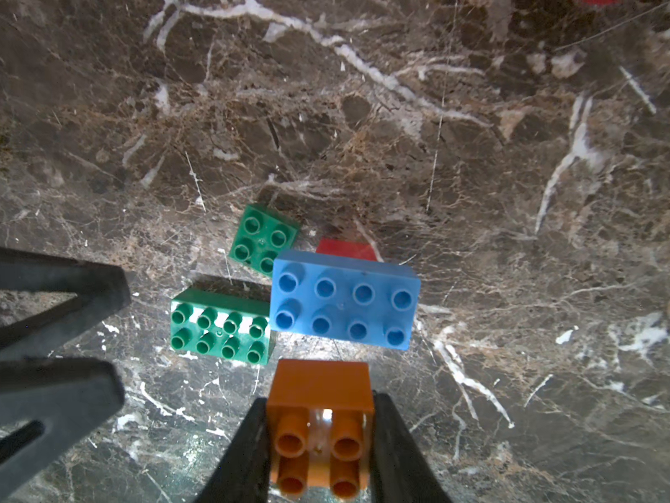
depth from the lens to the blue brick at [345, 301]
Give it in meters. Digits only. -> 0.124
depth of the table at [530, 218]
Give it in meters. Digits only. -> 0.172
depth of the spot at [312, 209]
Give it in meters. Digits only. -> 0.174
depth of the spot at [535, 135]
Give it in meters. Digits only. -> 0.162
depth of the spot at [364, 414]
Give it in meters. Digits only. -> 0.083
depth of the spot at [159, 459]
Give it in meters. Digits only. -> 0.221
